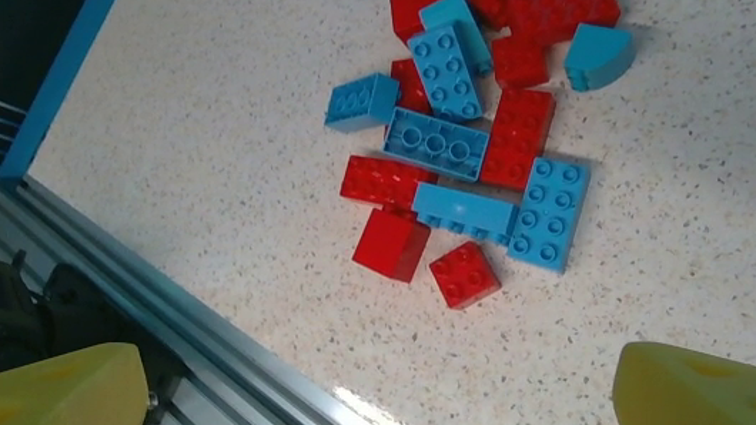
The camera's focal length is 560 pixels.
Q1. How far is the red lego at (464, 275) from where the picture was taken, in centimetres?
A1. 34.2

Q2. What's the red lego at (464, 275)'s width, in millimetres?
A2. 33

